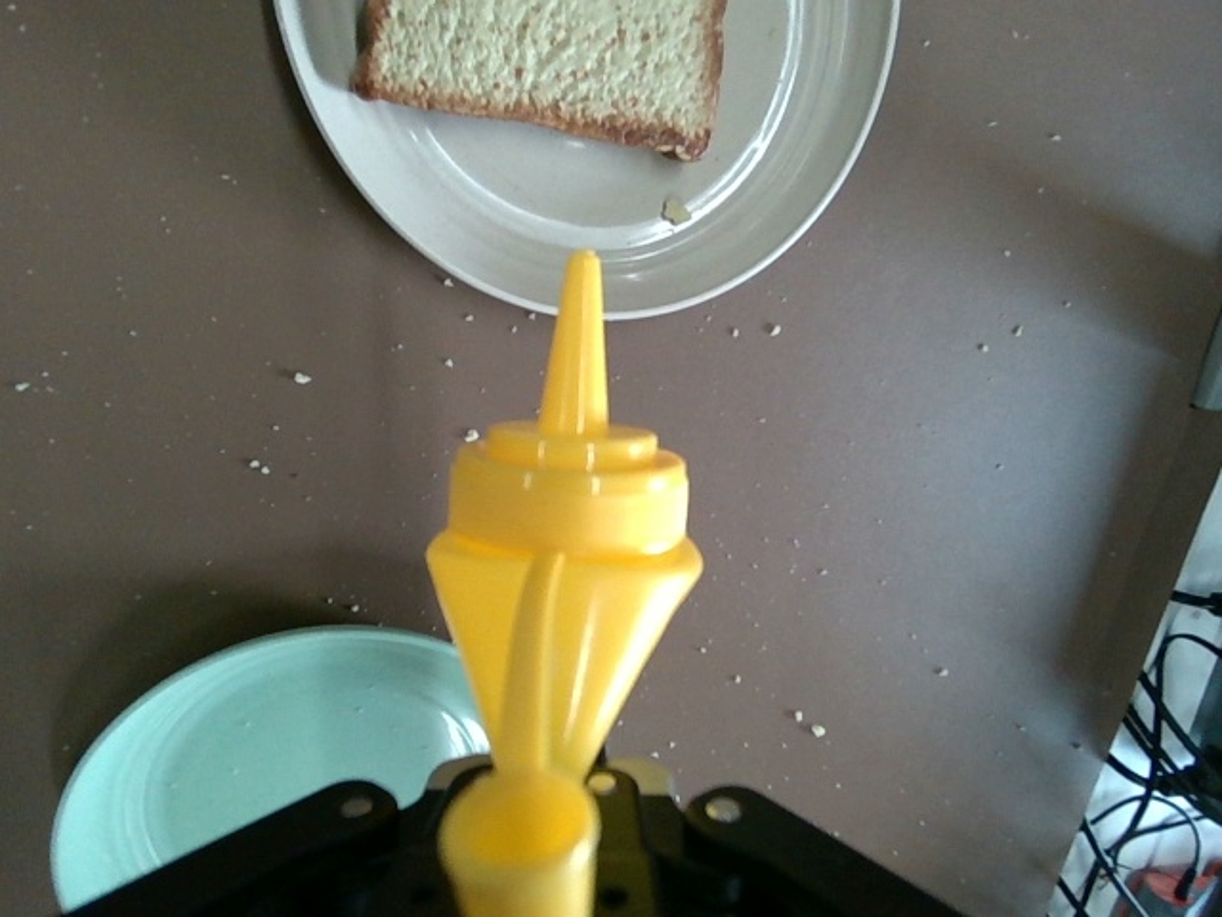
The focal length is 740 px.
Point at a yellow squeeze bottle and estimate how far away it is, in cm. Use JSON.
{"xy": [566, 558], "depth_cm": 11.0}
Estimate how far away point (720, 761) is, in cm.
37.9
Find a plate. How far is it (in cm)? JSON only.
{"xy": [493, 199], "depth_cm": 25.4}
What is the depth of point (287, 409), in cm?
26.5
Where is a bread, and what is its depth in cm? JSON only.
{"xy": [621, 71], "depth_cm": 23.4}
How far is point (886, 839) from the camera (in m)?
0.44
